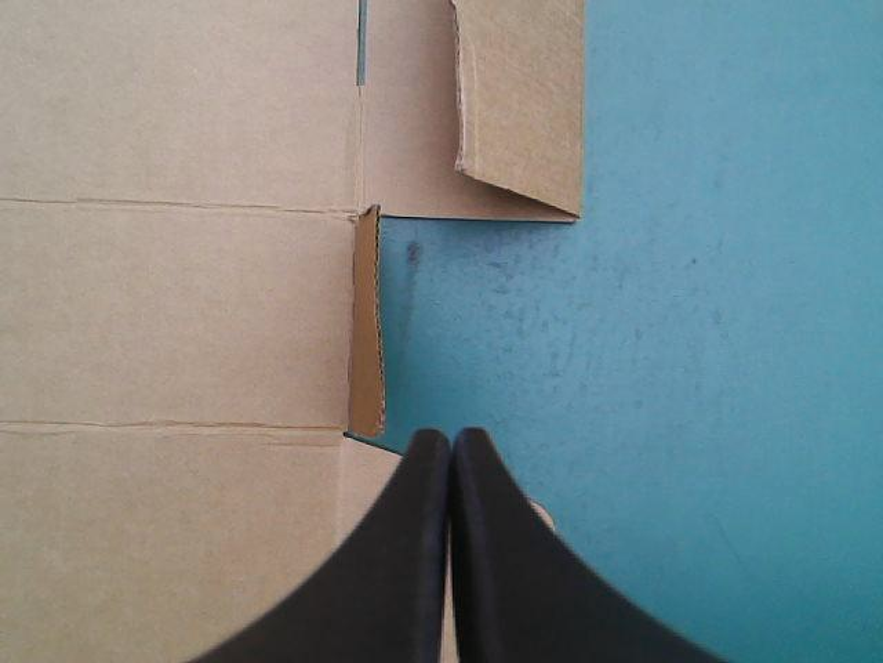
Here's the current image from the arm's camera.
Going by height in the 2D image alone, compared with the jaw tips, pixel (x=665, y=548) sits lower.
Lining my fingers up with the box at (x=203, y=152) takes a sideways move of 111 millimeters to the left.
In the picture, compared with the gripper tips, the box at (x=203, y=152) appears higher.
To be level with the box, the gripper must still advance 216 millimeters.
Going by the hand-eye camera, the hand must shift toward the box up.
